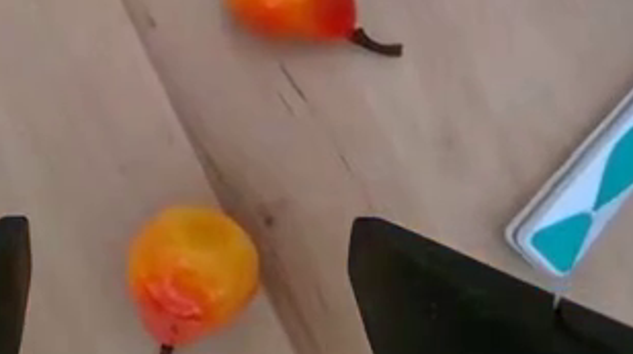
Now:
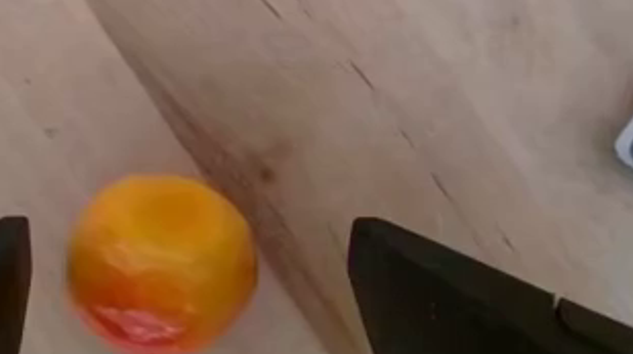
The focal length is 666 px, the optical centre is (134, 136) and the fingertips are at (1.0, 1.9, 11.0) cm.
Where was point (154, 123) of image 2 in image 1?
[196, 173]
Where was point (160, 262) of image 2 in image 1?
[195, 262]
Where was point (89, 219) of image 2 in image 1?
[149, 229]
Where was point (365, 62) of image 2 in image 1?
[348, 152]
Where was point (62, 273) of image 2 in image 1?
[112, 269]
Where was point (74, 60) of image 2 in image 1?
[146, 120]
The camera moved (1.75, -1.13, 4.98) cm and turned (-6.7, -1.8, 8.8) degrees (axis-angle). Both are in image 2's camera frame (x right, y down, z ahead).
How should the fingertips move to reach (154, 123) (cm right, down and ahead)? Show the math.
Match in image 1: (196, 173)
Lens distortion: small
With the camera's turn undone = (196, 173) rotated by (6.7, 1.8, -8.8) degrees = (216, 84)
Parallax in x = 216 - 154 = 62 px
Pixels from centre = 216 - 134 = 82 px
Depth = (focal length * move right - pixels from centre * move ahead) / parallax = (666 * 1.75 - 82 * 4.98) / 62 = (1165.5 - 408.36) / 62 = 757.14 / 62 = 12.2 cm
Right of the camera = (x - centre x) * depth / focal length = (154 - 134) * 12.2 / 666 = 0.4 cm
Down from the camera = (y - centre y) * depth / focal length = (123 - 136) * 12.2 / 666 = -0.2 cm
From the fingertips = (right, down, depth) - fingertips = (0.4, -0.2, 12.2) - (1.0, 1.9, 11.0) = (-0.6, -2.1, 1.2) cm
Between the fingers? no
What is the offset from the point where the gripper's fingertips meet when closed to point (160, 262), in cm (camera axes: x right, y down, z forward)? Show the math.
Match in image 1: (195, 262)
Lens distortion: small
With the camera's turn undone = (195, 262) rotated by (6.7, 1.8, -8.8) degrees = (228, 171)
Parallax in y = 171 - 262 = -91 px
Pixels from centre = 171 - 136 = 35 px
Depth = (focal length * move down - pixels from centre * move ahead) / parallax = (666 * (-1.13) - 35 * 4.98) / (-91) = (-752.58 - 174.3) / (-91) = -926.88 / (-91) = 10.2 cm
Right of the camera = (x - centre x) * depth / focal length = (160 - 134) * 10.2 / 666 = 0.4 cm
Down from the camera = (y - centre y) * depth / focal length = (262 - 136) * 10.2 / 666 = 1.9 cm
From the fingertips = (right, down, depth) - fingertips = (0.4, 1.9, 10.2) - (1.0, 1.9, 11.0) = (-0.6, 0.0, -0.8) cm
Between the fingers? yes
